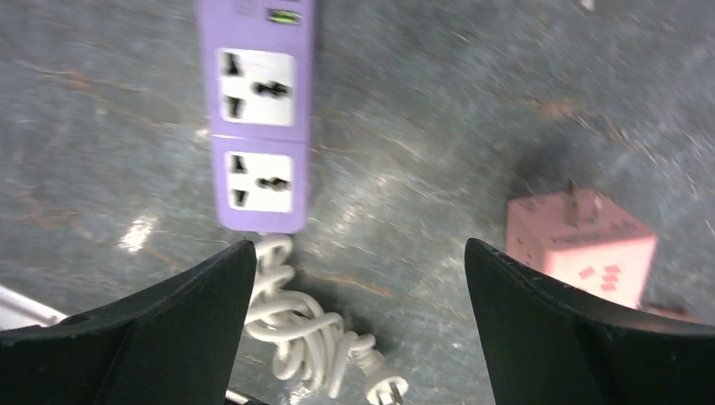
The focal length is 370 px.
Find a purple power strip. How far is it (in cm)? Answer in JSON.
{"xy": [256, 31], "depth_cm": 16.1}
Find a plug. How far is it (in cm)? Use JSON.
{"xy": [577, 238], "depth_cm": 19.6}
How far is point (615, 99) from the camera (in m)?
0.214
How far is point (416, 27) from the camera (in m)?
0.191
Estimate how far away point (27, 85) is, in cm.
19.5
